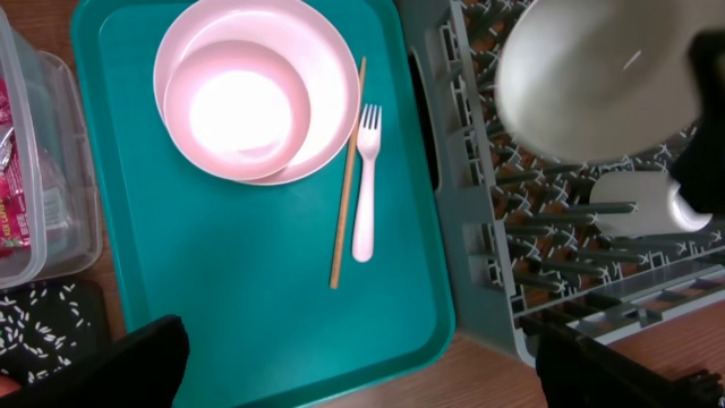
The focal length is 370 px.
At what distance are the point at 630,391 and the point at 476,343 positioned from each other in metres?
0.379

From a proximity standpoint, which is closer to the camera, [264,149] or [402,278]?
[264,149]

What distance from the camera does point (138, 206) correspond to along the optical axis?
0.328m

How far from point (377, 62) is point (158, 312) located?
32.5 centimetres

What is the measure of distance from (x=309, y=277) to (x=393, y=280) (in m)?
0.088

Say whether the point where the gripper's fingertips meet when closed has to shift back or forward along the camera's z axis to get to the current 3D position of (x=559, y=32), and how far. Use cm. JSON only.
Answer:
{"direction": "forward", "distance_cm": 13.9}

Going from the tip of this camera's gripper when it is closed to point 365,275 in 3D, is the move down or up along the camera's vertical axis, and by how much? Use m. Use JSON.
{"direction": "down", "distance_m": 0.039}

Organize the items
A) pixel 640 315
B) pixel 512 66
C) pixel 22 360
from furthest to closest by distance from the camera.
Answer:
pixel 640 315 > pixel 22 360 > pixel 512 66

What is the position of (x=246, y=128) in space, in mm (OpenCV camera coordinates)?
(-111, -73, 349)

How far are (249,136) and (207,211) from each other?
8.0cm

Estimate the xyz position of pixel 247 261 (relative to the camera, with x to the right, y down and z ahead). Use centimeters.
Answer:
(-11.0, 5.3, 35.0)

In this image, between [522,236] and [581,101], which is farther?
[522,236]

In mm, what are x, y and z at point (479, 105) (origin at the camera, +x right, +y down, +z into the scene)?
(98, -84, 311)

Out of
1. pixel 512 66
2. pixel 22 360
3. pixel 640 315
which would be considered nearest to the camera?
pixel 512 66

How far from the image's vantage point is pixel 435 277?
397 millimetres

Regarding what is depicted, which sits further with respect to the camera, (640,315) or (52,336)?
(640,315)

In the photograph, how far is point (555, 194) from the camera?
1.375 feet

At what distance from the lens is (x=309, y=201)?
1.207 feet

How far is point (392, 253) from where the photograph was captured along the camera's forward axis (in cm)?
38.9

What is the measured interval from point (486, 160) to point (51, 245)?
355mm

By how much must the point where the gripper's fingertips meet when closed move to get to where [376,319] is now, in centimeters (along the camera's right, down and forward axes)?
(1.5, 8.4, 28.6)

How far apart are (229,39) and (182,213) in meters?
0.171

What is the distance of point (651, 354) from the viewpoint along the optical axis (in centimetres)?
48.2

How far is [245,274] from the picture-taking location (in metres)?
0.349

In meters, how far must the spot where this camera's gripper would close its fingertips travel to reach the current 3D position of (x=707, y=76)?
0.230

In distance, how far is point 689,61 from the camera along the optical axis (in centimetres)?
20.1

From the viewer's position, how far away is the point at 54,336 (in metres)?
0.308
